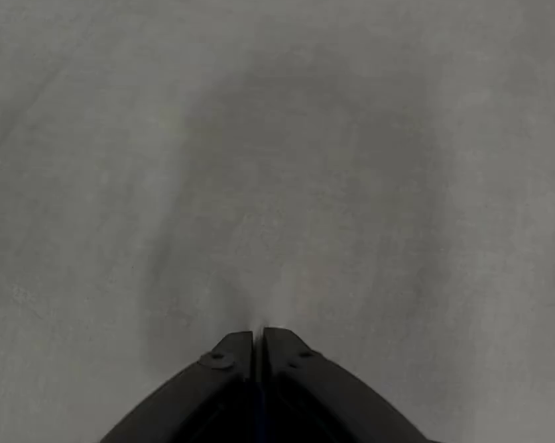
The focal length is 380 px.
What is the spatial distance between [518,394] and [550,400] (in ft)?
0.058

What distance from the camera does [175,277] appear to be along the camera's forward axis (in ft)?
0.386

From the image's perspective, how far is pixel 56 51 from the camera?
0.139 m

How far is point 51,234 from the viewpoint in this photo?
11.8 cm

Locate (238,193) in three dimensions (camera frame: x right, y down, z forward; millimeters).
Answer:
(-13, -10, 126)

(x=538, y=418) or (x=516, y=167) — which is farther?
(x=516, y=167)

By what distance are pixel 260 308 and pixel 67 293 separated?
0.065 metres

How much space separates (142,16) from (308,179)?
108mm

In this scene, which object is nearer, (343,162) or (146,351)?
(146,351)

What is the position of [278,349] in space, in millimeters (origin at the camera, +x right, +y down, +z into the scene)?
(0, 33, 94)

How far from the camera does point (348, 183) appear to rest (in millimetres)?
129

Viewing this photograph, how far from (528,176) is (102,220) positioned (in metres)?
0.165

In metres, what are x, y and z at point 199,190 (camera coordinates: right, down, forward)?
(-0.027, -0.010, 0.126)

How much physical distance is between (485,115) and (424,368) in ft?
0.341

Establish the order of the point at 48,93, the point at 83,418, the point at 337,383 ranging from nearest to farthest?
1. the point at 337,383
2. the point at 83,418
3. the point at 48,93

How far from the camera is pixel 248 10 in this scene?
0.150 metres

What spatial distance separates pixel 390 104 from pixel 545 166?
75 millimetres

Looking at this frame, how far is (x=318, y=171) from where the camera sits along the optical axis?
0.130m

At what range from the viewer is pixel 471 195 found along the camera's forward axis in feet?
0.426

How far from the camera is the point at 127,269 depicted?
0.385 ft

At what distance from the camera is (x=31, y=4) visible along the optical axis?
0.148m

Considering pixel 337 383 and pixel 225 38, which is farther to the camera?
pixel 225 38

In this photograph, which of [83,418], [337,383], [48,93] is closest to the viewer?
[337,383]
